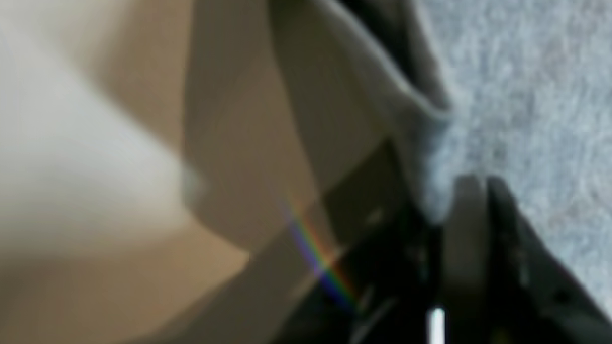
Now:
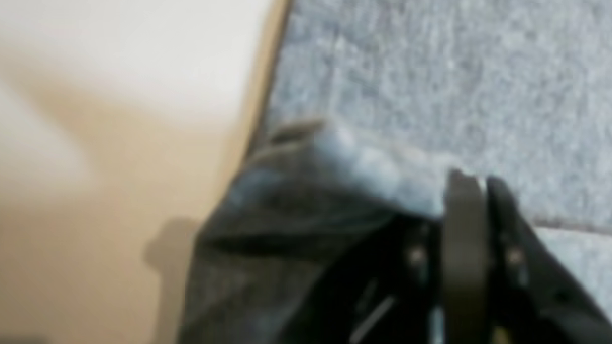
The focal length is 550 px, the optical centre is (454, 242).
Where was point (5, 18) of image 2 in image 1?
out of view
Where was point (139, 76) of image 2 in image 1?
out of view
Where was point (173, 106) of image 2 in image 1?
out of view
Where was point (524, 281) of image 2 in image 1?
on the gripper
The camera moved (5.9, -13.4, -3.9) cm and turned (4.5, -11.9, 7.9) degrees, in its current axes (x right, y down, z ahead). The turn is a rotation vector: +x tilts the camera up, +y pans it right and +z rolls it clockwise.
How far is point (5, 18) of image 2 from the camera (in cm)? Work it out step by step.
Same point in image 1: out of view, so can't triangulate
Estimated depth ≈ 14.1 cm
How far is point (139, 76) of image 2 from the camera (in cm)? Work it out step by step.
Same point in image 1: out of view, so can't triangulate
Estimated depth ≈ 15.0 cm
